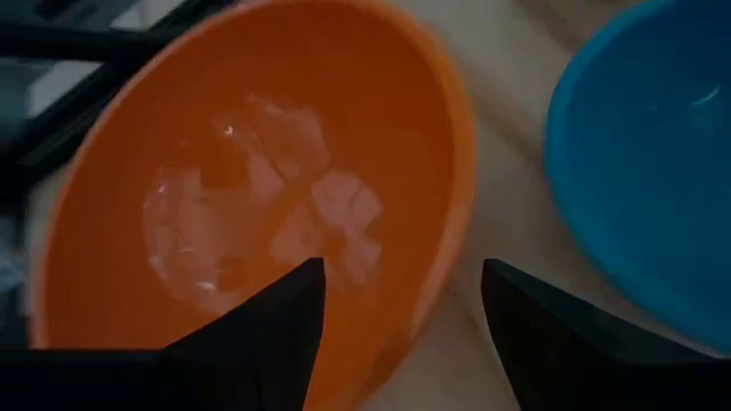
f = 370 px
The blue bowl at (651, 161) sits 15 centimetres from the gripper's fingertips.
